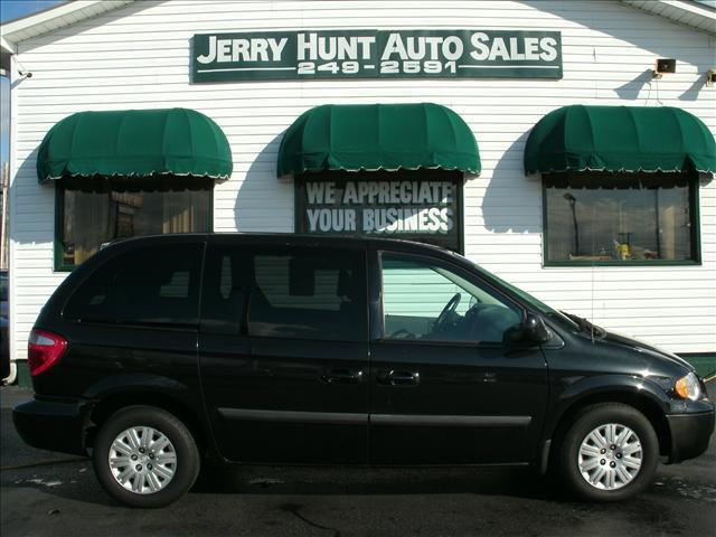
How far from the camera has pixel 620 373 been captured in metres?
4.28

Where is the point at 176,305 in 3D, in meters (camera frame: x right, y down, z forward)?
(-1.25, 0.26, 4.45)

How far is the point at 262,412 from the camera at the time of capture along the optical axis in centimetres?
427

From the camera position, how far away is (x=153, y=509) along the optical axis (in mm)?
4402

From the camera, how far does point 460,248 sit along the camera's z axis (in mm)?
9125

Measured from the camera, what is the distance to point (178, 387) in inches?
169

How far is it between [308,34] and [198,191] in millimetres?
2750

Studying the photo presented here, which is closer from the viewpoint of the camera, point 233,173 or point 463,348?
point 463,348

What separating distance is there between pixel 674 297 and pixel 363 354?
21.4 feet

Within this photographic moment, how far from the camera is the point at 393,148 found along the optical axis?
8367 mm

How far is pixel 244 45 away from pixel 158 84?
53.6 inches

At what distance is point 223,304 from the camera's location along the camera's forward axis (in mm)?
4418

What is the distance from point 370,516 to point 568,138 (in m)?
5.98

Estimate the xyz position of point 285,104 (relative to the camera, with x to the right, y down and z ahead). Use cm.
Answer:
(-103, -234, 924)

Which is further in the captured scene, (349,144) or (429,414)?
(349,144)

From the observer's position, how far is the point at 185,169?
27.7 feet

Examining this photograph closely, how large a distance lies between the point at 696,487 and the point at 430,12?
7084 mm

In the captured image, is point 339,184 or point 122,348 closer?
point 122,348

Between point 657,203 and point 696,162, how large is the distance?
100 centimetres

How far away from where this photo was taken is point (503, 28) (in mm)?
9312

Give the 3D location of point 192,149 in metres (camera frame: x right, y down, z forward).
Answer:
(-2.16, -1.56, 8.50)
